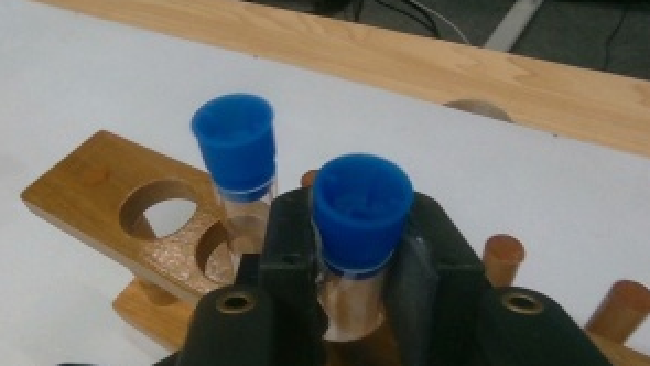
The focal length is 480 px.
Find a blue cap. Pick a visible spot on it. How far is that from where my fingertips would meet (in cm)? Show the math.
Where the fingertips would meet: pixel (340, 232), depth ≈ 11.2 cm
Blue cap: pixel (230, 124), depth ≈ 9.7 cm
Ahead = object depth - fingertip depth = 9.7 - 11.2 = -1.5 cm
Right of the fingertips ≈ -2.4 cm
Down from the fingertips ≈ -2.3 cm
Straight-line distance = √(ahead² + right² + down²) = √((-1.5)² + (-2.4)² + (-2.3)²) = 3.6 cm
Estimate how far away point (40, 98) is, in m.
0.34
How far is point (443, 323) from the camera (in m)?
0.07
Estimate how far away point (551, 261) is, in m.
0.21
